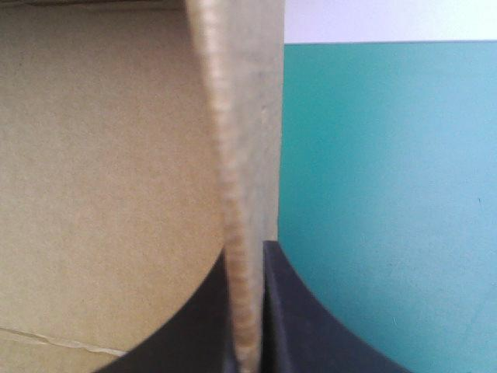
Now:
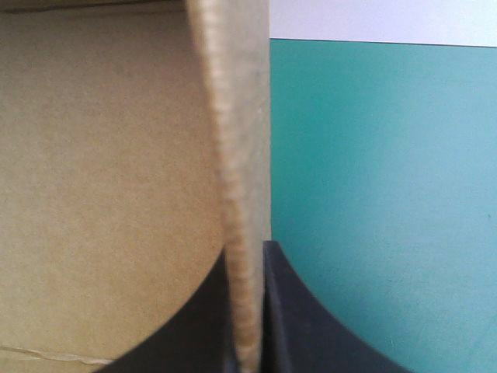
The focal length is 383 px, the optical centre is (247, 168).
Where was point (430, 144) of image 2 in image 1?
[428, 138]
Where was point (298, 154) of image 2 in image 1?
[304, 152]
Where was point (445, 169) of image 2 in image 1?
[442, 160]
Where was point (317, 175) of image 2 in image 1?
[322, 171]
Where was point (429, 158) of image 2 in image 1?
[427, 151]
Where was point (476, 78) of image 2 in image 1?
[469, 74]
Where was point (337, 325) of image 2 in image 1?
on the gripper
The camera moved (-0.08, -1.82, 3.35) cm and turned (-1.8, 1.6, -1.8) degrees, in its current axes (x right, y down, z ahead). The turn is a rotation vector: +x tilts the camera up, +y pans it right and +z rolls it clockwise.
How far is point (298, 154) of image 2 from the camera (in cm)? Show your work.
Match in image 1: (304, 152)
Lens distortion: small
With the camera's turn undone = (304, 152) rotated by (1.8, -1.6, 1.8) degrees = (294, 142)
Shift in y = 142 - 154 = -12 px
Pixels from centre = 142 - 168 = -26 px
Depth = (focal length · move down - pixels from centre · move ahead) / shift = (383 · (-1.82) - (-26) · 3.35) / (-12) = (-697.06 - (-87.1)) / (-12) = -609.96 / (-12) = 50.8 cm
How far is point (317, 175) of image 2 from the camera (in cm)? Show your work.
Match in image 1: (322, 171)
Lens distortion: small
With the camera's turn undone = (322, 171) rotated by (1.8, -1.6, 1.8) degrees = (311, 161)
Shift in y = 161 - 175 = -14 px
Pixels from centre = 161 - 168 = -7 px
Depth = (focal length · move down - pixels from centre · move ahead) / shift = (383 · (-1.82) - (-7) · 3.35) / (-14) = (-697.06 - (-23.45)) / (-14) = -673.61 / (-14) = 48.1 cm
